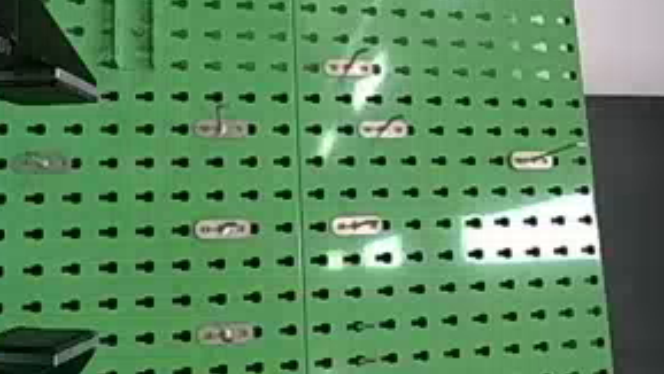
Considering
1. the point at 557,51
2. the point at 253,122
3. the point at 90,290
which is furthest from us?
the point at 557,51

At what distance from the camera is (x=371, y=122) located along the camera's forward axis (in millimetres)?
868

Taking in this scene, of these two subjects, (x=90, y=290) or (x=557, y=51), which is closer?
(x=90, y=290)

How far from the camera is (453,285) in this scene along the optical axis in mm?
842

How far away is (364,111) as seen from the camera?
34.22 inches

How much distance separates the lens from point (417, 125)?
88.5 centimetres

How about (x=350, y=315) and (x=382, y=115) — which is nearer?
(x=350, y=315)

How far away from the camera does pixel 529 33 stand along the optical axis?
96.6cm

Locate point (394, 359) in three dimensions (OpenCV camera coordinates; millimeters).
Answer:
(102, 285, 811)

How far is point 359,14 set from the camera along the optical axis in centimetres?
89.9

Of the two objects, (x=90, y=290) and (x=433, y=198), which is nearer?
(x=90, y=290)

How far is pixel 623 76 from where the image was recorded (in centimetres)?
156.6

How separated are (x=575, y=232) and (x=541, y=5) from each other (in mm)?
436

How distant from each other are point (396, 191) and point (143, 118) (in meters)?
0.433

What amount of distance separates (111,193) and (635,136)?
197.0 cm

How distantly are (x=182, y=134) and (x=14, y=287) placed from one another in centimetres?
34.1

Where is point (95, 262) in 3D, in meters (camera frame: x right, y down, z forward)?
(-0.360, 0.115, 0.728)

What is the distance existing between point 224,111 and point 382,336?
45.1 centimetres

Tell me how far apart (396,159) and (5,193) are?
0.622 meters

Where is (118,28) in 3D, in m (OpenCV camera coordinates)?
(-0.345, -0.255, 0.794)

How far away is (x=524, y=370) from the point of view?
0.835 meters

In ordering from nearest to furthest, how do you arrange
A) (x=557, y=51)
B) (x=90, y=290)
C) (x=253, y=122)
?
(x=90, y=290), (x=253, y=122), (x=557, y=51)

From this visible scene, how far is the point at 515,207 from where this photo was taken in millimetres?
893
